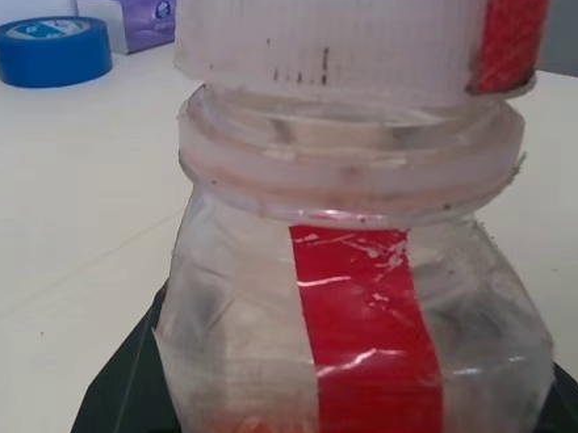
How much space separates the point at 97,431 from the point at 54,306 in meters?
0.21

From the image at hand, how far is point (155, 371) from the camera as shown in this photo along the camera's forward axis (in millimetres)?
67

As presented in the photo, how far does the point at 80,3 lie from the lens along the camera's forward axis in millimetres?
630

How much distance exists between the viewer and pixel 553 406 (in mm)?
66

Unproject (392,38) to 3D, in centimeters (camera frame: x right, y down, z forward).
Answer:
(1.4, -2.5, 7.3)

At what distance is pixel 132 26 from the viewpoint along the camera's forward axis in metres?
0.61

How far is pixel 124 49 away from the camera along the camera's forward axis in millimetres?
620

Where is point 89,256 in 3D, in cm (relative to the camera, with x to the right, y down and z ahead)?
(-11.0, 2.2, 28.6)

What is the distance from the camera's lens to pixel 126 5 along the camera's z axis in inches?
23.64

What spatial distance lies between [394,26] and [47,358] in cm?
21.2

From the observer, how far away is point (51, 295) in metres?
0.26

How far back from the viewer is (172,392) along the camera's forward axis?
6.3 cm

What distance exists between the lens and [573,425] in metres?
0.06

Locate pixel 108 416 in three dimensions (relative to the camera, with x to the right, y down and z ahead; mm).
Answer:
(-21, 24, 61)
